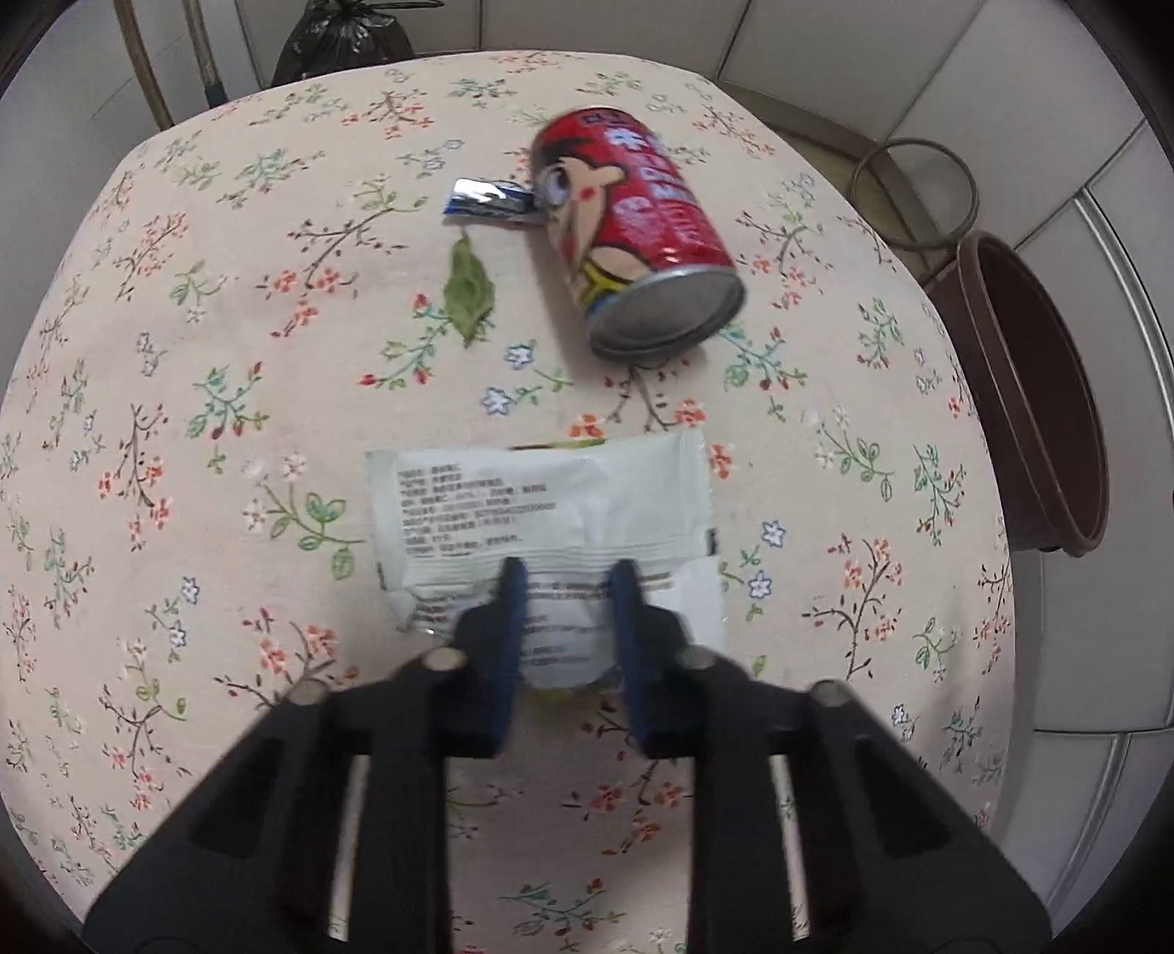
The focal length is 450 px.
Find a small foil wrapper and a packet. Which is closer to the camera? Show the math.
Small foil wrapper: at (489, 199), depth ≈ 15.8 cm
Packet: at (539, 514), depth ≈ 12.8 cm
Comparison: 12.8 < 15.8
Closer: packet
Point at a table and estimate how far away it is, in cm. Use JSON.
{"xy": [220, 307], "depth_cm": 13.4}
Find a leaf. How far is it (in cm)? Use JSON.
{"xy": [467, 289], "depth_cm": 15.0}
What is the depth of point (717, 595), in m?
0.126
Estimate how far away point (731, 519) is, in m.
0.139
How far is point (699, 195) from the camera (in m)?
0.182
